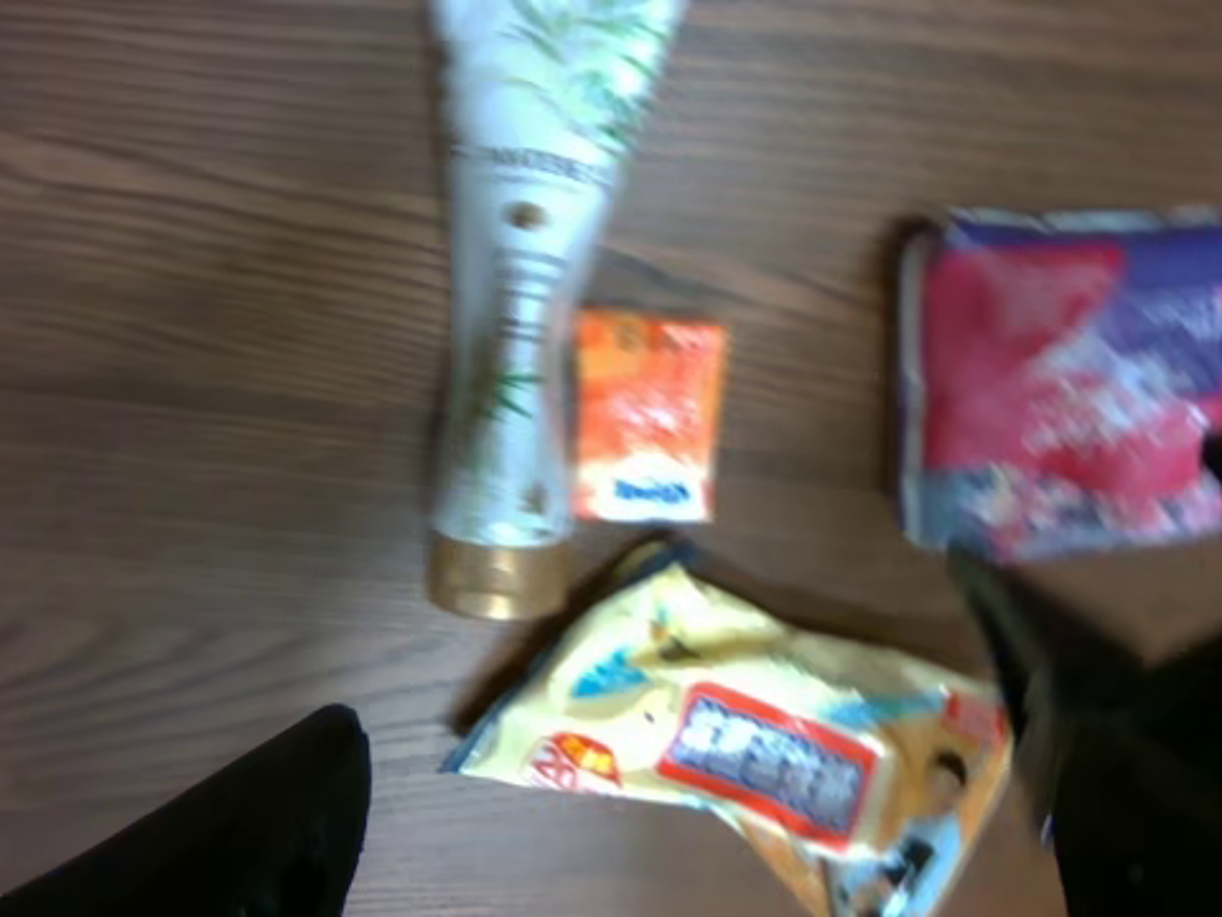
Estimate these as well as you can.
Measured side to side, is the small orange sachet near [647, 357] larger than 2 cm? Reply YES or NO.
YES.
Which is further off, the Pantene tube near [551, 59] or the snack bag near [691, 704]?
snack bag
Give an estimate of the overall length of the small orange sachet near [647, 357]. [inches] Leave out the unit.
2.9
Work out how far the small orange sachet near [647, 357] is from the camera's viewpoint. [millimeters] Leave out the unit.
282
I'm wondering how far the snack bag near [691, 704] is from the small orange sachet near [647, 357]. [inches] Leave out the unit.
5.4
